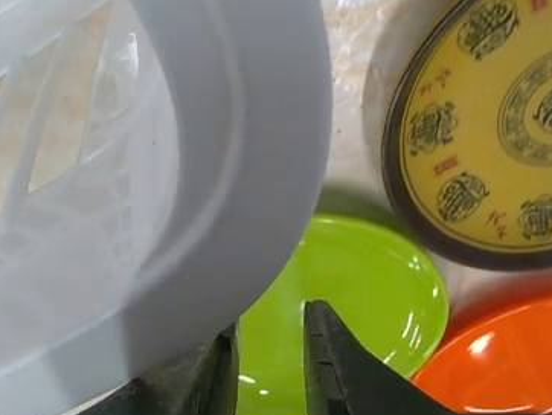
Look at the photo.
sensor-to-spot at (397, 241) distance (centimetres): 25.4
real distance the spot at (320, 267) to the spot at (98, 92) (centimetres): 13.1
the spot at (218, 235) vs the spot at (320, 267) nearer: spot at (218, 235)
sensor-to-spot at (381, 278) distance (centimetres): 28.3
more distant: the spot at (98, 92) or the spot at (285, 196): spot at (98, 92)
the spot at (57, 414) range from camera (centimetres): 9.9
